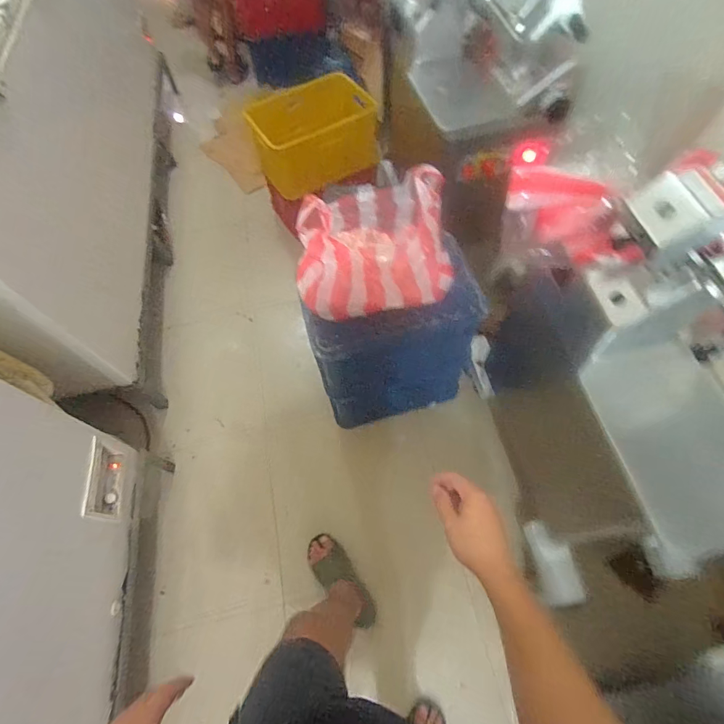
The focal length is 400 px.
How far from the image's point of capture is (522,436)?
1.258 m

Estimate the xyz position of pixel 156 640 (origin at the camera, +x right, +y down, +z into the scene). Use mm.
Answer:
(-630, 855, 1222)

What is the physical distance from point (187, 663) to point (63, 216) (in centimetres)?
140.9

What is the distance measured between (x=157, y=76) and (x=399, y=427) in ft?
7.694

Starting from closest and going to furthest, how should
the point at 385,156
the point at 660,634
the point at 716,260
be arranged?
the point at 716,260 < the point at 660,634 < the point at 385,156

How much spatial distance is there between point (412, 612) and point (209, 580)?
67.7cm

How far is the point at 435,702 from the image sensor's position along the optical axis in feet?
3.684

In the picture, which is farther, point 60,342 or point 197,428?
point 197,428

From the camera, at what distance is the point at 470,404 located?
59.07 inches

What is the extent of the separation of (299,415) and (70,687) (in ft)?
3.051

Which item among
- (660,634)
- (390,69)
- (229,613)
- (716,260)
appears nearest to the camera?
(716,260)

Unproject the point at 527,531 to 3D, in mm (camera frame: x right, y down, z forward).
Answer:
(519, 531, 1247)

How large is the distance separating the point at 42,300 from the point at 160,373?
0.578 meters

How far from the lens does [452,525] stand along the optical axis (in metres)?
0.504

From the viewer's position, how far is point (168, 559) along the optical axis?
134.1 cm

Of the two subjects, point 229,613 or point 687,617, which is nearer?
point 687,617

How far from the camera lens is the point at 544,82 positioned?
3.580 feet

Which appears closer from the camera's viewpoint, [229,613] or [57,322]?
[57,322]

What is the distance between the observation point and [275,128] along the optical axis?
182.1cm

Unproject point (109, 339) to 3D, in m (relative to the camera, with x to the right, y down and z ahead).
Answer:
(-0.857, -0.076, 1.351)

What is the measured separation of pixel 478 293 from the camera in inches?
43.96

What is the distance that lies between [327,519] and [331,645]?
1.858ft

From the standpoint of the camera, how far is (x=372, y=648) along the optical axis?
127.2 cm
